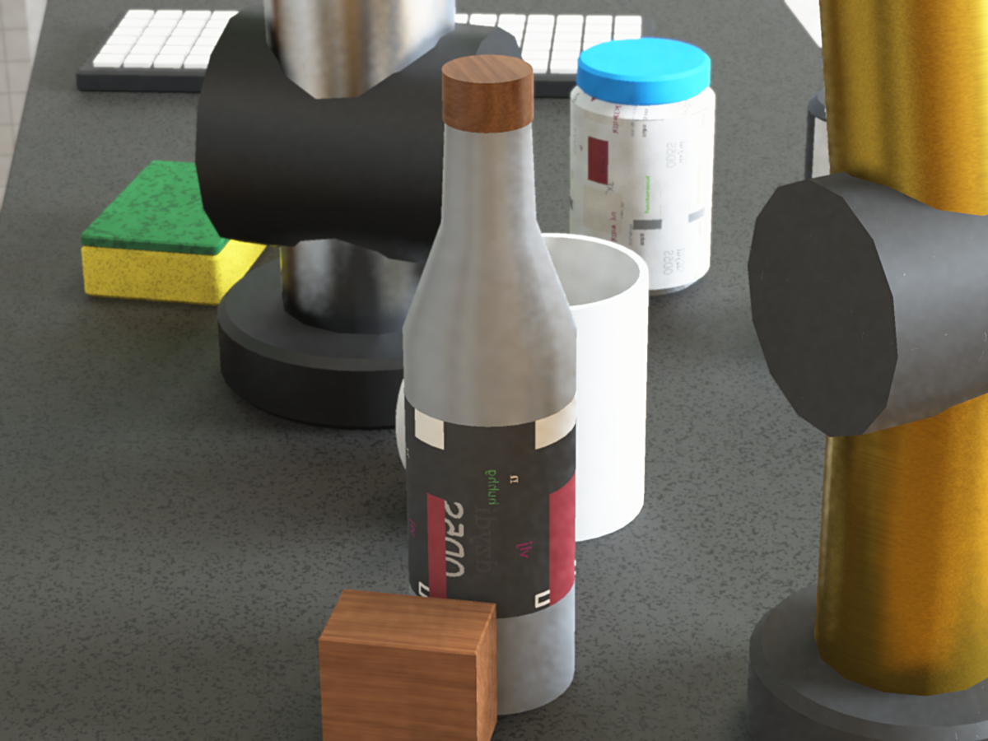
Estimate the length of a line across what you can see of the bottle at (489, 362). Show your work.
Real size ≈ 19.0 cm
Edge pixels: (489, 55), (489, 602)
Apparent size = 602 − 55 = 547 px
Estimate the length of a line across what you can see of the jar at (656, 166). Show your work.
Real size ≈ 7.0 cm
Edge pixels: (570, 165), (711, 167)
Apparent size = √((711 − 570)² + (167 − 165)²) = 141 px
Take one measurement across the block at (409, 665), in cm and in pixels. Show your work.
Real size ≈ 6.2 cm
Edge pixels: (319, 665), (496, 665)
Apparent size = 496 − 319 = 177 px
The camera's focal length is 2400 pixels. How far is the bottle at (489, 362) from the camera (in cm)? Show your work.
Distance from the camera = focal length × real size ÷ apparent size = 2400 × 19.0 ÷ 547 = 83.4 cm
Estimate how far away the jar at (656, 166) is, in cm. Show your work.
Distance from the camera = focal length × real size ÷ apparent size = 2400 × 7.0 ÷ 141 = 119.1 cm
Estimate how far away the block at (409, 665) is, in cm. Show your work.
Distance from the camera = focal length × real size ÷ apparent size = 2400 × 6.2 ÷ 177 = 84.1 cm
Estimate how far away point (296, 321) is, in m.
1.084
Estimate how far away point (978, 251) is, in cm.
73.1
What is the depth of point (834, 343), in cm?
75.0
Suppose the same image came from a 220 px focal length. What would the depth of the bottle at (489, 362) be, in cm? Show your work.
Distance from the camera = focal length × real size ÷ apparent size = 220 × 19.0 ÷ 547 = 7.6 cm
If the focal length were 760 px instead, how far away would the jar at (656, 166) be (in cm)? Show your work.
Distance from the camera = focal length × real size ÷ apparent size = 760 × 7.0 ÷ 141 = 37.7 cm
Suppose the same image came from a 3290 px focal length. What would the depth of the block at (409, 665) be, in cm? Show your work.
Distance from the camera = focal length × real size ÷ apparent size = 3290 × 6.2 ÷ 177 = 115.2 cm
